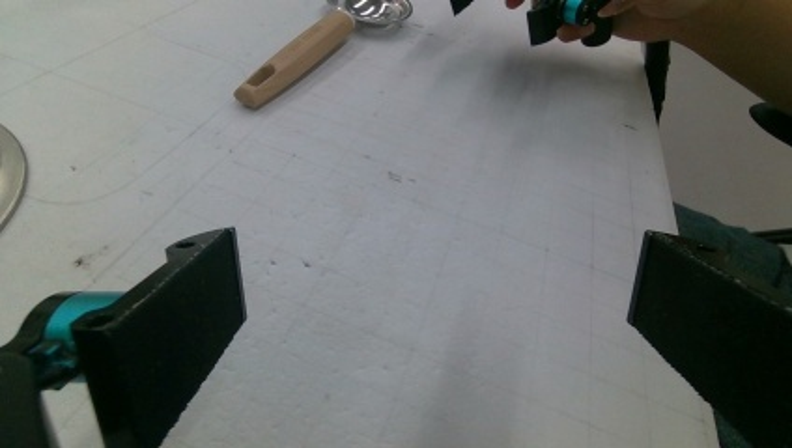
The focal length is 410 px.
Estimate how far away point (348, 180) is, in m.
0.218
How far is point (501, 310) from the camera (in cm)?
17.9
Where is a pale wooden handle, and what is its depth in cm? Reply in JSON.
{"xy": [322, 38], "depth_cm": 27.9}
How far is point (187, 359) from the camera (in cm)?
7.6
